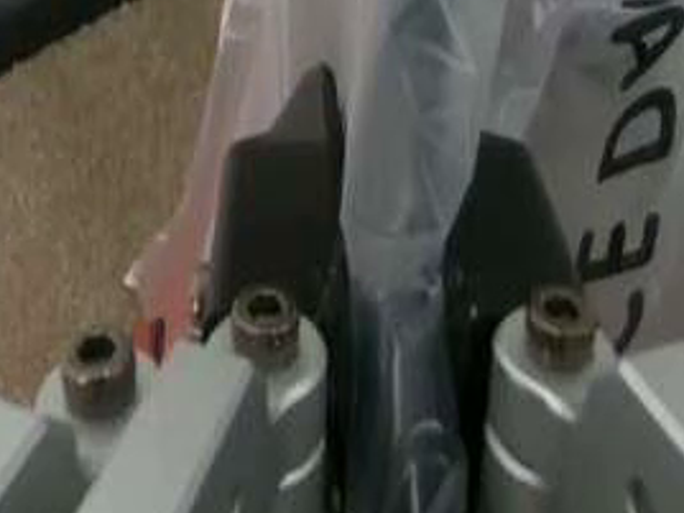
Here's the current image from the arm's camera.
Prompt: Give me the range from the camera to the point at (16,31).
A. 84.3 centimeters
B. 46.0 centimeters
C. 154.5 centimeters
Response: B.

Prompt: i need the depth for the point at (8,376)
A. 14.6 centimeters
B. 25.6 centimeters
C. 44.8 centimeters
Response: C.

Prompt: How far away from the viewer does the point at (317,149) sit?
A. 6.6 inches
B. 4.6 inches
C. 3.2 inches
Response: B.

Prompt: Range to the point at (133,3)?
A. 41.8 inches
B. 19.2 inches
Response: B.

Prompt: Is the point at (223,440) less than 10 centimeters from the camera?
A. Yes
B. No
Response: A.

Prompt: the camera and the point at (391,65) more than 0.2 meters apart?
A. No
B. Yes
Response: A.

